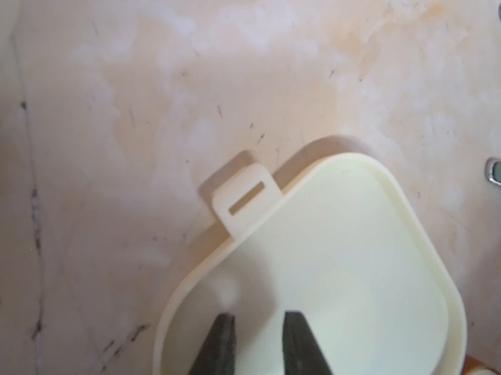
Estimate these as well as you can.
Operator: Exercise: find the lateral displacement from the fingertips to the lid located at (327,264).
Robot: 2.6 centimeters to the right
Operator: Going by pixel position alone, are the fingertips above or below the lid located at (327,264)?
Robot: below
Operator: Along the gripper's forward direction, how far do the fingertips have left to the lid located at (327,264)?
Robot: 2.1 centimeters
